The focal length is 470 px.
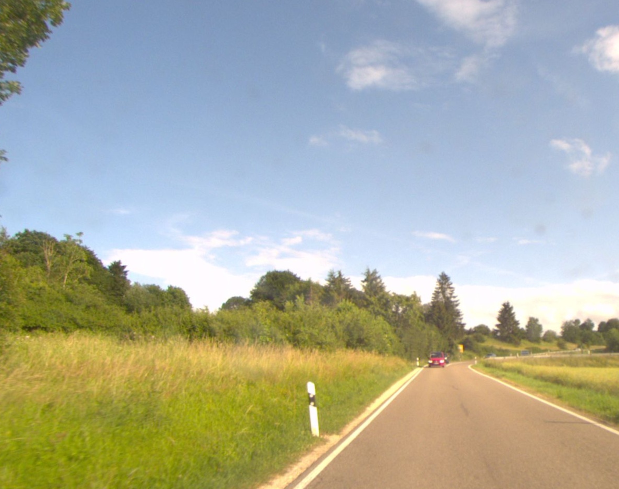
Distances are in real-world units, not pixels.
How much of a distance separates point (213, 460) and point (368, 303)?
49316 mm

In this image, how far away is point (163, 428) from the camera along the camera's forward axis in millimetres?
7222

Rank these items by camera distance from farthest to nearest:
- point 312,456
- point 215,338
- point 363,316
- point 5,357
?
point 363,316 > point 215,338 > point 5,357 > point 312,456

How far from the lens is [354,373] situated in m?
21.3

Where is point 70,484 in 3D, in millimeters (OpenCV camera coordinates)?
(-2400, 2463, 5226)

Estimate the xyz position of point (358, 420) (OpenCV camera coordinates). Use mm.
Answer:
(1183, 4400, 11663)

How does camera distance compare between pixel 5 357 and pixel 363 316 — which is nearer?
pixel 5 357

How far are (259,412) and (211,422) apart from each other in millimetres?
1894

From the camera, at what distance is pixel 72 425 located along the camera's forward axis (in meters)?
7.13

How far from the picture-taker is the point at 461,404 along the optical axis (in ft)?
45.2

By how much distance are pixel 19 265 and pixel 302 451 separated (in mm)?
11793

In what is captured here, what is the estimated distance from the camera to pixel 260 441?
28.3 feet

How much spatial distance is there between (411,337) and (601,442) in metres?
48.1

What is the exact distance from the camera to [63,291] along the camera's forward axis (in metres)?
50.8

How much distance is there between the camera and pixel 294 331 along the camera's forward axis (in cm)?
2405

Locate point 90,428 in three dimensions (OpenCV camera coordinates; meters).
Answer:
(-2.95, 2.57, 7.19)

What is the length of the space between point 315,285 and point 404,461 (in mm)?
71627

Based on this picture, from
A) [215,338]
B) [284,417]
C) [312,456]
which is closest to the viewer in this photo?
[312,456]

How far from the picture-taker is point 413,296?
2145 inches

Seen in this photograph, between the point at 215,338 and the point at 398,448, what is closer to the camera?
the point at 398,448

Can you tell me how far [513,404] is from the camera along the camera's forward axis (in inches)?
511

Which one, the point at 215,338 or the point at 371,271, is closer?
the point at 215,338

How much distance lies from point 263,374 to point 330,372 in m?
6.03
